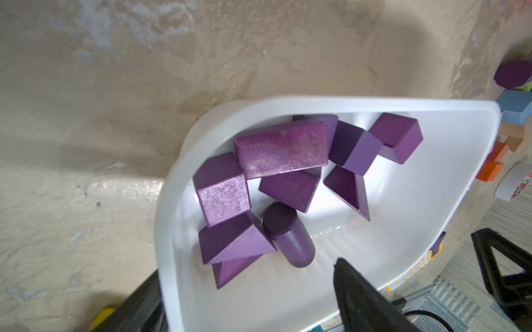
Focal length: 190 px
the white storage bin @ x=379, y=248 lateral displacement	right: 13.2 centimetres
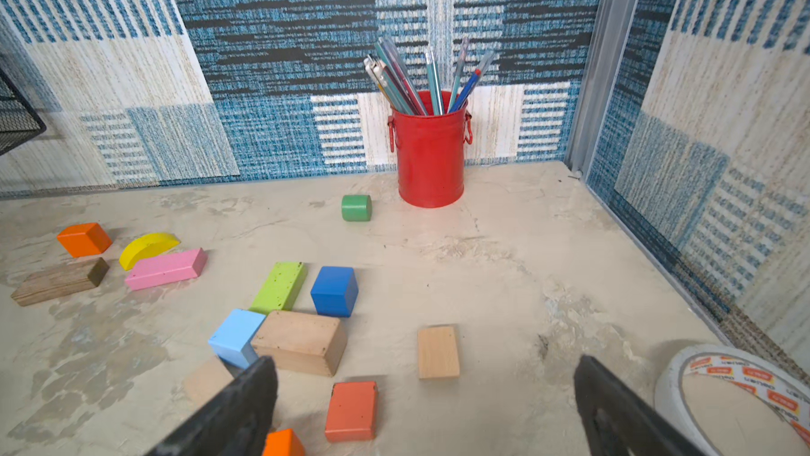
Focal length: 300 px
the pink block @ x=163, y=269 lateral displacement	left: 26.6 centimetres
